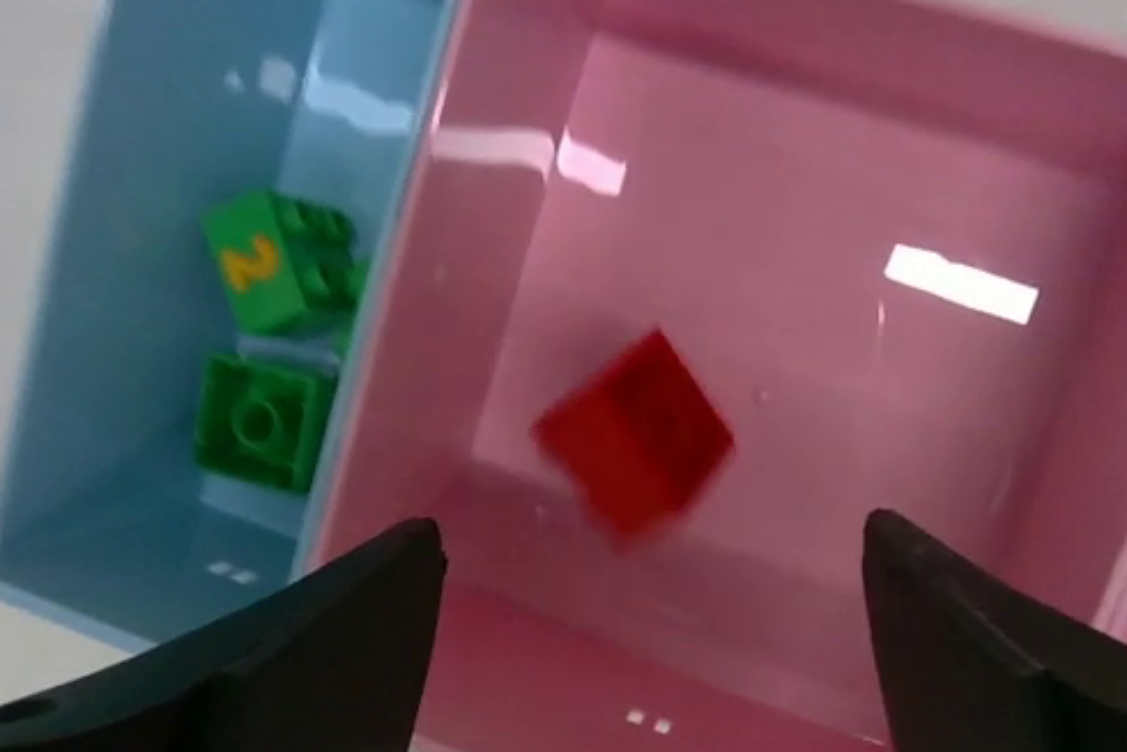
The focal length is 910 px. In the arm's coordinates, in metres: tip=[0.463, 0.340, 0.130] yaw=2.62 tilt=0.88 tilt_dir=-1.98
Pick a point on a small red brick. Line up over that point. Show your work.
Small red brick: at (640, 433)
Going straight down, the gripper lands at: (711, 488)
Error right in the image ≈ -0.016 m
Error up in the image ≈ 0.015 m
Image right, in the arm's axes = (cos(yaw), sin(yaw)) = (cos(2.62), sin(2.62)) = (-0.867, 0.498)
Image up, in the arm's axes = (-sin(yaw), cos(yaw)) = (-0.498, -0.867)
Move = error right × image right + error up × image up = -0.016 × (-0.867, 0.498) + 0.015 × (-0.498, -0.867) = (0.006, -0.021) m
New position = tip + move = (0.463, 0.340) + (0.006, -0.021) = (0.469, 0.319) m
Length of the move = √(0.006² + (-0.021)²) = 0.022 m
Already lined up (within 0.02 m)? 0.022 ≥ 0.02, so no
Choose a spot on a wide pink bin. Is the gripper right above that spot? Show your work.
Wide pink bin: at (932, 235)
Going straight down, the gripper lands at: (711, 488)
Error right in the image ≈ 0.056 m
Error up in the image ≈ 0.063 m
Image right, in the arm's axes = (cos(yaw), sin(yaw)) = (cos(2.62), sin(2.62)) = (-0.867, 0.498)
Image up, in the arm's axes = (-sin(yaw), cos(yaw)) = (-0.498, -0.867)
Move = error right × image right + error up × image up = 0.056 × (-0.867, 0.498) + 0.063 × (-0.498, -0.867) = (-0.080, -0.027) m
New position = tip + move = (0.463, 0.340) + (-0.080, -0.027) = (0.383, 0.313) m
Length of the move = √((-0.080)² + (-0.027)²) = 0.084 m
Lined up (within 0.02 m)? 0.084 ≥ 0.02, so no
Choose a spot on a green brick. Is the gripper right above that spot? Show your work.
Green brick: at (261, 410)
Going straight down, the gripper lands at: (711, 488)
Error right in the image ≈ -0.116 m
Error up in the image ≈ 0.022 m
Image right, in the arm's axes = (cos(yaw), sin(yaw)) = (cos(2.62), sin(2.62)) = (-0.867, 0.498)
Image up, in the arm's axes = (-sin(yaw), cos(yaw)) = (-0.498, -0.867)
Move = error right × image right + error up × image up = -0.116 × (-0.867, 0.498) + 0.022 × (-0.498, -0.867) = (0.090, -0.077) m
New position = tip + move = (0.463, 0.340) + (0.090, -0.077) = (0.553, 0.263) m
Length of the move = √(0.090² + (-0.077)²) = 0.118 m
Lined up (within 0.02 m)? 0.118 ≥ 0.02, so no
